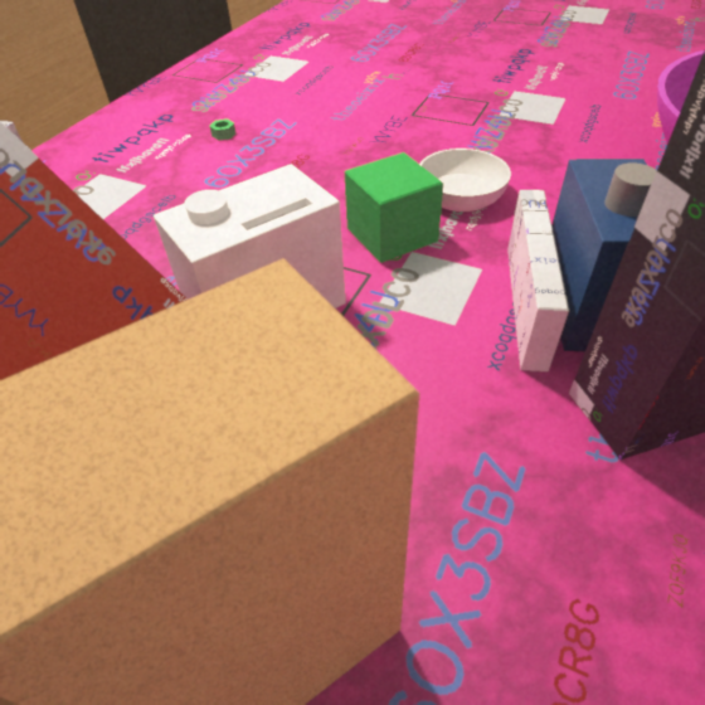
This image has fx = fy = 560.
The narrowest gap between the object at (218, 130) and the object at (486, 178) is 19 cm.
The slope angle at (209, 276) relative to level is 90°.
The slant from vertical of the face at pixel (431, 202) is 0°.
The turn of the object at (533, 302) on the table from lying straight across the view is 83°.
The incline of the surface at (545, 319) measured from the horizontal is 90°.
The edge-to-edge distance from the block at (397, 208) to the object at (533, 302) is 5 cm.
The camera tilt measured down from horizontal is 47°.
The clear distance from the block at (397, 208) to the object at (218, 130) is 18 cm.
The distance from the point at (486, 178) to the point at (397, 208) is 12 cm.
